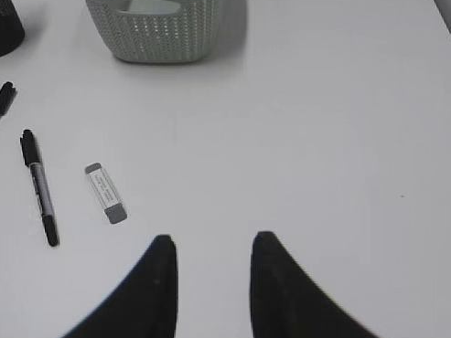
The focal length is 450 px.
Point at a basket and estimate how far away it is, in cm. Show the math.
Pixel: (152, 16)
Endpoints: (92, 17), (220, 17)
Size in the image = 220 − 92 = 128 px
Real size ≈ 13.3 cm
Depth = focal length × real size ÷ size in the image = 450 × 13.3 ÷ 128 = 46.8 cm
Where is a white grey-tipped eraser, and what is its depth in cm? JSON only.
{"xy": [103, 186], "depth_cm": 39.9}
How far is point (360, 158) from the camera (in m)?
0.42
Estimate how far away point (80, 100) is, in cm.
48.0
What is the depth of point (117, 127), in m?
0.46
